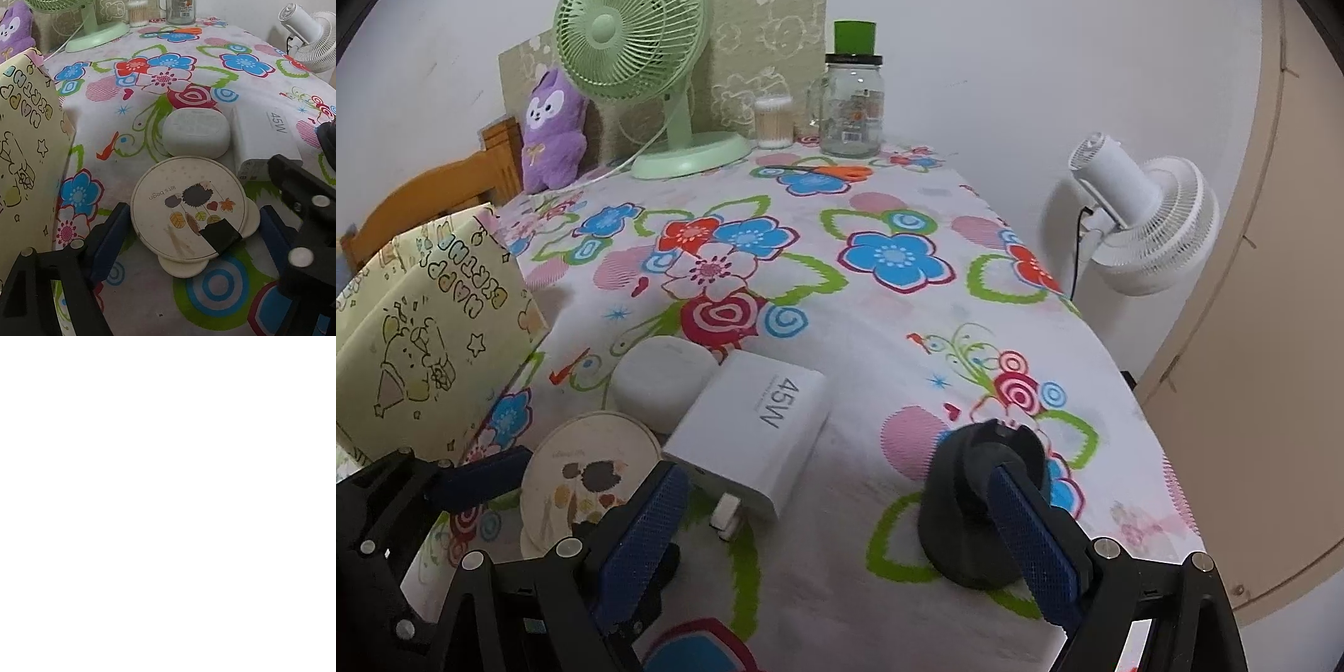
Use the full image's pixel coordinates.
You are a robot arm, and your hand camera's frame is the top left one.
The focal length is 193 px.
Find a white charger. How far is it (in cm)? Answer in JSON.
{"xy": [263, 142], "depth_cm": 12.5}
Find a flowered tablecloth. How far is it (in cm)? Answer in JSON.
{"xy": [222, 67], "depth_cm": 24.5}
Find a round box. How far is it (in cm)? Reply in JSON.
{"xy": [188, 211], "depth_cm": 11.1}
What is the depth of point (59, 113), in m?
0.132
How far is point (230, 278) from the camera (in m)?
0.093
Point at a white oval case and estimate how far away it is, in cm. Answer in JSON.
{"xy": [196, 137], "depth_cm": 13.6}
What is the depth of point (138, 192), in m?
0.118
